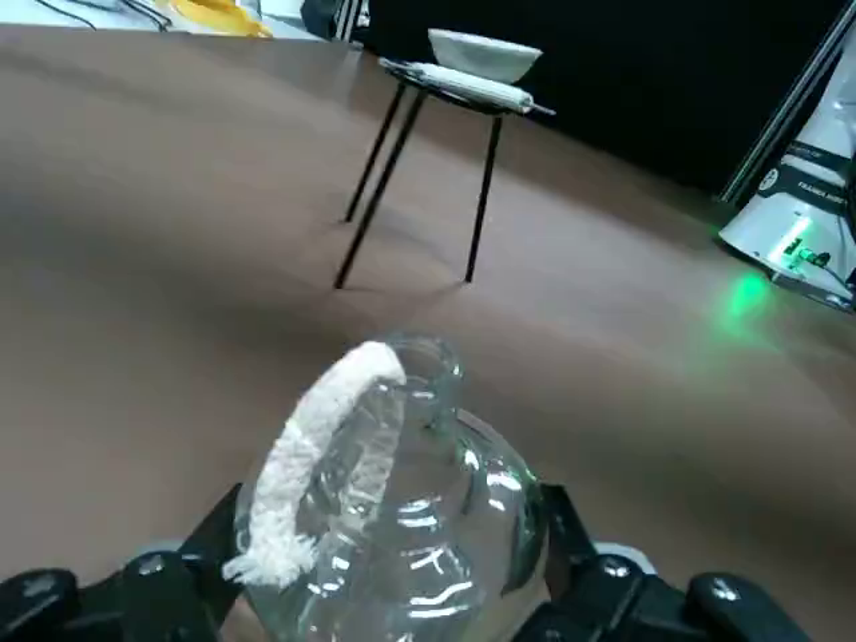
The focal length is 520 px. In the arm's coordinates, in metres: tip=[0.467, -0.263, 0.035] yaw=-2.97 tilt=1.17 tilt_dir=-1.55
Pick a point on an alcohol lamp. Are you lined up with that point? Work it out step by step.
Alcohol lamp: pixel (403, 502)
Where the gripper would land if lowered vertically: (402, 496)
Offset right in the picture ~ -0.006 m
Offset up in the picture ~ -0.024 m
Picture right, in the arm's axes = (cos(yaw), sin(yaw)) = (cos(-2.97), sin(-2.97)) = (-0.985, -0.171)
Picture up, in the arm's axes = (-sin(yaw), cos(yaw)) = (0.171, -0.985)
Move = offset right * picture right + offset up * picture up = -0.006 * (-0.985, -0.171) + (-0.024) * (0.171, -0.985) = (0.002, 0.025) m
Goal = tip + move = (0.467, -0.263) + (0.002, 0.025) = (0.469, -0.238) m
Distance to move = sqrt(0.002**2 + 0.025**2) = 0.025 m
Lined up (within 0.02 m)? 0.025 >= 0.02, so no
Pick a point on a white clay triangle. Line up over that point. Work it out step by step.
White clay triangle: pixel (470, 87)
Where the gripper would land if lowered vertically: (402, 496)
Offset right in the picture ~ -0.002 m
Offset up in the picture ~ 0.205 m
Picture right, in the arm's axes = (cos(yaw), sin(yaw)) = (cos(-2.97), sin(-2.97)) = (-0.985, -0.171)
Picture up, in the arm's axes = (-sin(yaw), cos(yaw)) = (0.171, -0.985)
Move = offset right * picture right + offset up * picture up = -0.002 * (-0.985, -0.171) + 0.205 * (0.171, -0.985) = (0.037, -0.202) m
Goal = tip + move = (0.467, -0.263) + (0.037, -0.202) = (0.504, -0.465) m
Distance to move = sqrt(0.037**2 + (-0.202)**2) = 0.205 m
Lined up before moving (within 0.02 m)? 0.205 >= 0.02, so no
